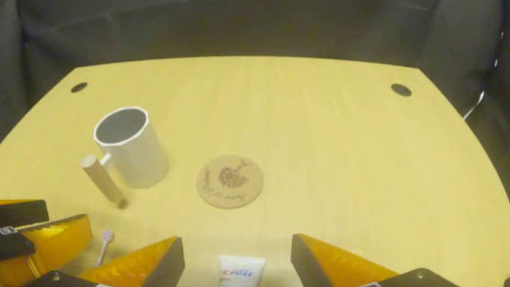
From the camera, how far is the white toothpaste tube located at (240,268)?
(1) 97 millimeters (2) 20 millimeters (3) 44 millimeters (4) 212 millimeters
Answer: 4
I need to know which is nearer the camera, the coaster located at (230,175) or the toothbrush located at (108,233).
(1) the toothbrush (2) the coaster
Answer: 1
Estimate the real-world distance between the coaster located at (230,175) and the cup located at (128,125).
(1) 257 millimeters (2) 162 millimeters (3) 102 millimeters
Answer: 2
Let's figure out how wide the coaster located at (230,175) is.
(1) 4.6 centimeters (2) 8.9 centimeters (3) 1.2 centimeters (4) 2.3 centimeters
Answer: 2
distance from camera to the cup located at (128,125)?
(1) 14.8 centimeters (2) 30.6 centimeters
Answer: 2
